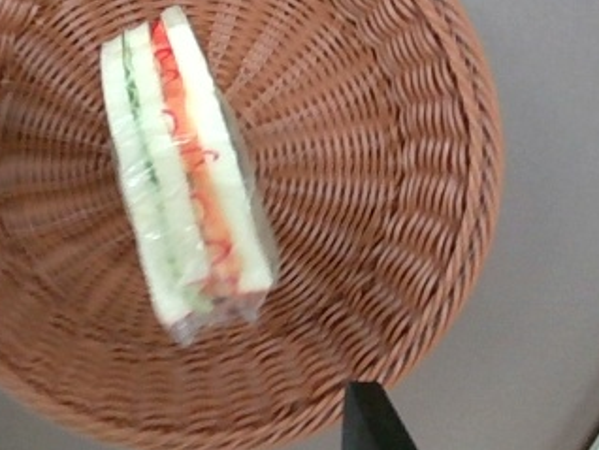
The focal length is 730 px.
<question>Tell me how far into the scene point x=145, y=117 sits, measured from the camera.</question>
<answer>From where the picture was taken, point x=145, y=117 is about 0.313 m away.</answer>
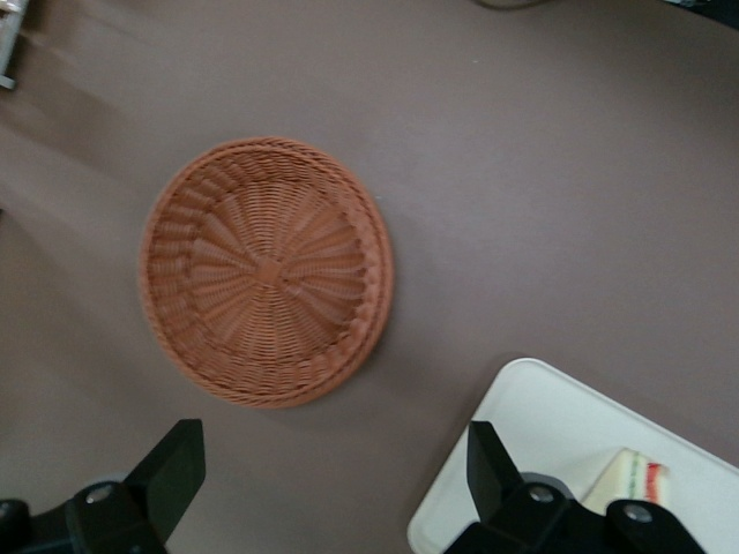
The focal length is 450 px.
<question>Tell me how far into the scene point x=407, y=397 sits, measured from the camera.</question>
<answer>From where the picture was taken, point x=407, y=397 is about 0.514 m away.</answer>
